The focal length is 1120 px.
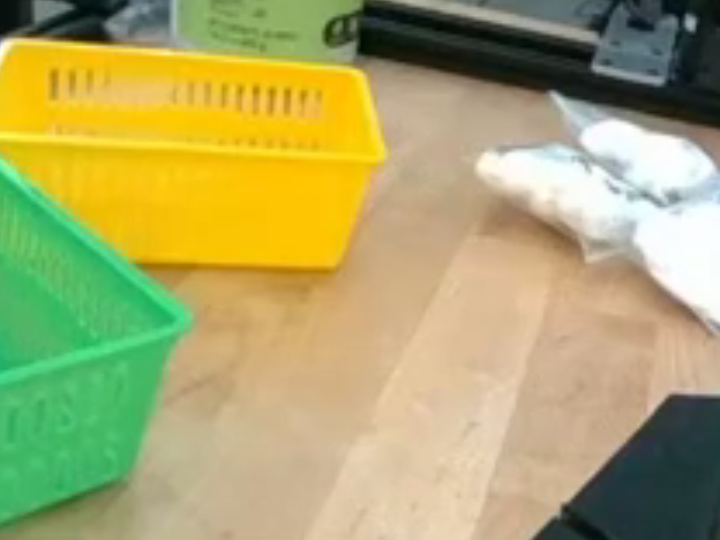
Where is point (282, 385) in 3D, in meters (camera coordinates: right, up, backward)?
(-0.025, -0.041, -0.419)

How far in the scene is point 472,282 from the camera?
498 mm

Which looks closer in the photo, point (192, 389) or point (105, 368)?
point (105, 368)

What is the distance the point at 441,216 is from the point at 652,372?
15.0 centimetres

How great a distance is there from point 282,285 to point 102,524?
0.493ft

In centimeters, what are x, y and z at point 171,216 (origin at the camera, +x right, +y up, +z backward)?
(-7.0, 2.2, -47.2)

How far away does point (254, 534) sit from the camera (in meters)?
0.351

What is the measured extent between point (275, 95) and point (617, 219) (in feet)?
0.564

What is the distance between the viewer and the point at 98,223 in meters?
0.470

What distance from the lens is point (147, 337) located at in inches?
13.36

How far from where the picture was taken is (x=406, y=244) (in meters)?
0.527

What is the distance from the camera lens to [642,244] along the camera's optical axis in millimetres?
504

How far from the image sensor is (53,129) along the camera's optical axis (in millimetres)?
546

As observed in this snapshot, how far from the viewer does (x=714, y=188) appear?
0.554m

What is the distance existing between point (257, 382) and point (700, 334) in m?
0.186

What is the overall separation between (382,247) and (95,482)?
195 millimetres

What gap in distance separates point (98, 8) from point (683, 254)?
438mm

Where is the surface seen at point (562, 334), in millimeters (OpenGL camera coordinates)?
(84, -27, -463)

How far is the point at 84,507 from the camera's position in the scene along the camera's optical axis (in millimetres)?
361
